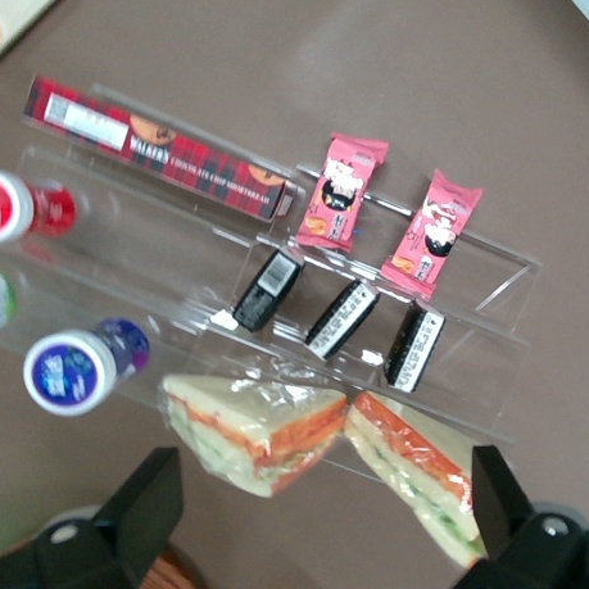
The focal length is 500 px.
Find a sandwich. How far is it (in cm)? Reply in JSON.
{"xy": [258, 434], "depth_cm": 31.7}
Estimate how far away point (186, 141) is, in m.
0.435
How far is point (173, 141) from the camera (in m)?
0.435
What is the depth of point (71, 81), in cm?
53.6
